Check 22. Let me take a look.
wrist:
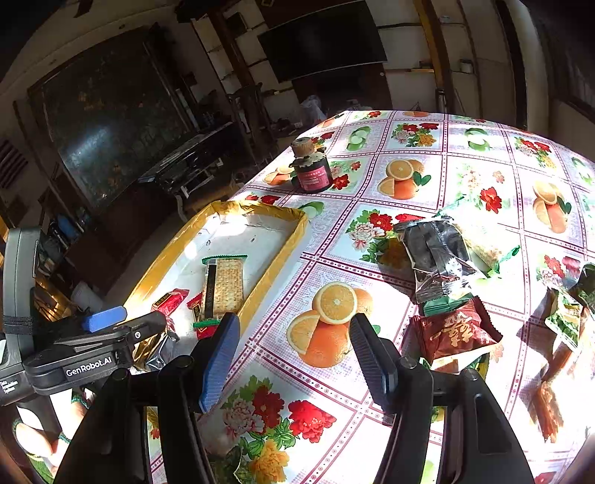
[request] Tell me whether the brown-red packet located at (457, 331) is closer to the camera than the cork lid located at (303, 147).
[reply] Yes
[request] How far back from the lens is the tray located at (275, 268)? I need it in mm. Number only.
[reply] 239
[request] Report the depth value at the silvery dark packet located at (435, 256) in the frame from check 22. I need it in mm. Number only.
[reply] 175
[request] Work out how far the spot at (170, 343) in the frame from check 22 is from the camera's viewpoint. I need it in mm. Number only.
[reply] 231
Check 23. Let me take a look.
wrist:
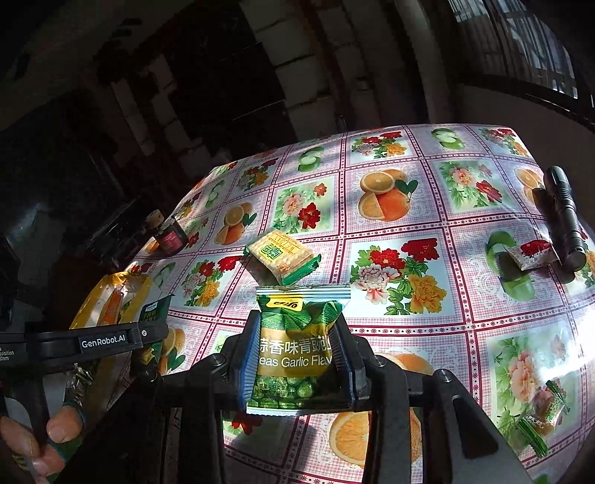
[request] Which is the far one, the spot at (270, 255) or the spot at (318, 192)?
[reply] spot at (318, 192)
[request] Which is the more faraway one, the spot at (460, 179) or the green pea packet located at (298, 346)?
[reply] spot at (460, 179)
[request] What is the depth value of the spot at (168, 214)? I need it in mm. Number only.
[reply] 1457
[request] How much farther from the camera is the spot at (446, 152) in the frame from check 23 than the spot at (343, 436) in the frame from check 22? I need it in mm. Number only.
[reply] 128
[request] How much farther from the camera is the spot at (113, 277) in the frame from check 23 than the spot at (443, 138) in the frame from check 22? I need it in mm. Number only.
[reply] 50
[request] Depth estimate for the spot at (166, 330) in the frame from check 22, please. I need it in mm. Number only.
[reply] 233
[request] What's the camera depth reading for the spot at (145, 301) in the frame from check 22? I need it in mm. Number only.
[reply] 289
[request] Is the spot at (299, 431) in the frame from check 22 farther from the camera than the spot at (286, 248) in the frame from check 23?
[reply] No
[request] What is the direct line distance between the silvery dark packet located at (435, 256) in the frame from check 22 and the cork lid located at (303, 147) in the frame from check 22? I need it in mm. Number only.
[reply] 247
